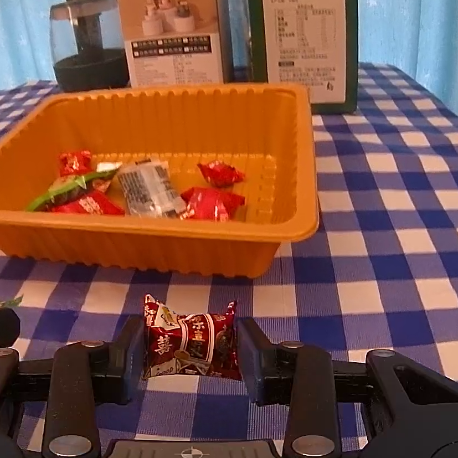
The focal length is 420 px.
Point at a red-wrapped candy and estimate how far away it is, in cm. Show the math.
Location: (221, 175)
Edges: (203, 177), (237, 169)
Size in pixels = √((237 - 203)² + (177 - 169)²) = 35 px
Actual size ≈ 3.1 cm
Depth = focal length · actual size / size in pixels = 420 · 3.1 / 35 = 37.2 cm
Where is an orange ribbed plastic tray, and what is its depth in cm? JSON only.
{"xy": [258, 127], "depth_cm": 37.9}
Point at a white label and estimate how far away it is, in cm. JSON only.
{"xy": [304, 10], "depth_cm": 39.8}
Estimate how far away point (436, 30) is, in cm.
62.8
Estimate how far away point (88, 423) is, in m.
0.06
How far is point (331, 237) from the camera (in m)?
0.30
